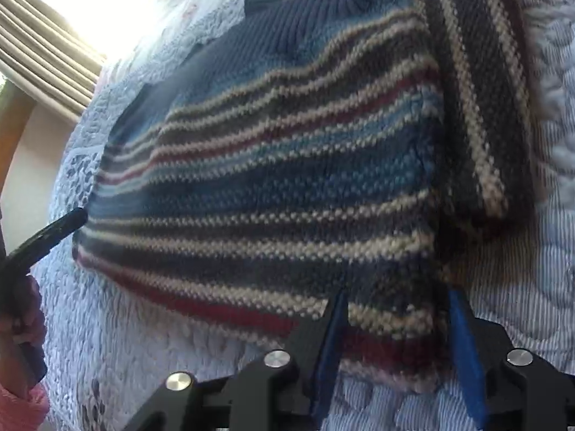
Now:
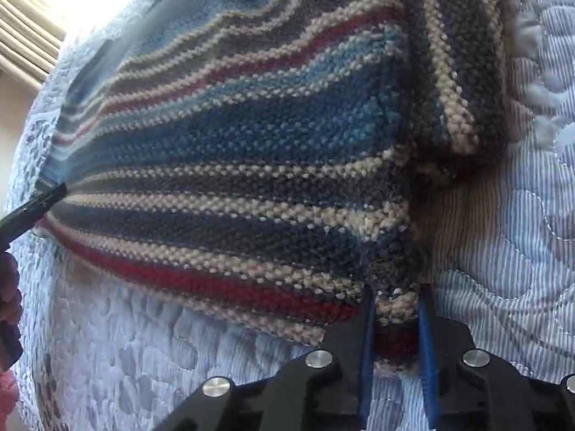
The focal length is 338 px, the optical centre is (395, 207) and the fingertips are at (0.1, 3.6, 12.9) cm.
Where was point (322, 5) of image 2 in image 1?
[372, 72]
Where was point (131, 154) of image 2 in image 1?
[192, 204]
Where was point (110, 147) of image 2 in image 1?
[167, 194]
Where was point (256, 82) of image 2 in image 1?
[307, 140]
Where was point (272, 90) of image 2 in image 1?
[322, 147]
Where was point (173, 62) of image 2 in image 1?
[225, 116]
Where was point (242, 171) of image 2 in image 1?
[293, 218]
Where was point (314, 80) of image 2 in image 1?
[361, 136]
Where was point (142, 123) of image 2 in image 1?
[199, 175]
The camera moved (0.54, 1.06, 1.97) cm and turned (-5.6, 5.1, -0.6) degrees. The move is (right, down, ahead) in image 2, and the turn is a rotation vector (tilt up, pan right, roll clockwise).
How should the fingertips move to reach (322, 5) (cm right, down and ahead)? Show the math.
In image 1: (372, 72)
Lens distortion: too large to triangulate
Depth by eye ≈ 14.1 cm
Right of the camera ≈ -3.5 cm
Down from the camera ≈ -9.8 cm
From the fingertips = (right, down, depth) − fingertips = (-3.5, -9.8, 14.1) − (0.1, 3.6, 12.9) = (-3.6, -13.4, 1.2) cm
Would closing now pinch that exact spot? no
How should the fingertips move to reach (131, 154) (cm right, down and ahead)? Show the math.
In image 1: (192, 204)
Lens distortion: too large to triangulate
Depth by eye ≈ 15.6 cm
Right of the camera ≈ -15.9 cm
Down from the camera ≈ -3.2 cm
From the fingertips = (right, down, depth) − fingertips = (-15.9, -3.2, 15.6) − (0.1, 3.6, 12.9) = (-16.0, -6.8, 2.7) cm
Would closing now pinch that exact spot? no
